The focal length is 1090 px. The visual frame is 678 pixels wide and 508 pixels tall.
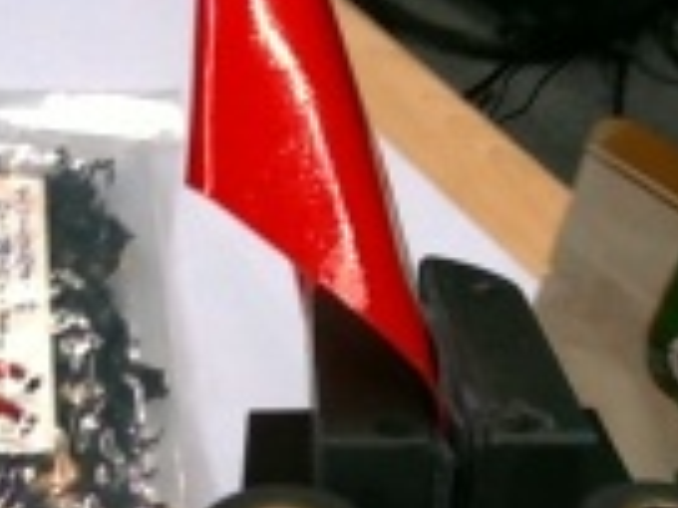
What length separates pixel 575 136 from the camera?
5.518 ft

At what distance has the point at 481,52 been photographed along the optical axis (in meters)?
1.775

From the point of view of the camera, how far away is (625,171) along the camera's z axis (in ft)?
0.697

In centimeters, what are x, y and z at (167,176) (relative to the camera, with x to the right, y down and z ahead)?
(-6.6, -3.0, 41.7)

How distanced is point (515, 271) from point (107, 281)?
0.538 feet

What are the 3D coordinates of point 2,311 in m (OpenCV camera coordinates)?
(-0.104, 0.018, 0.333)

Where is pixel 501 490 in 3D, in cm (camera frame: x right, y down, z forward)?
(1.1, 1.7, 7.7)

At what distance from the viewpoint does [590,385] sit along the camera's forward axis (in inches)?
9.10

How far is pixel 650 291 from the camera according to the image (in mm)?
214

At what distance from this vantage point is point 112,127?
0.425 metres

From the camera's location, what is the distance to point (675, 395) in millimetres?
213

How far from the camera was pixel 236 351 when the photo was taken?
0.373m

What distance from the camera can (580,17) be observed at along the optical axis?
1.723 meters

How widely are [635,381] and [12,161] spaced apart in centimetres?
25.5
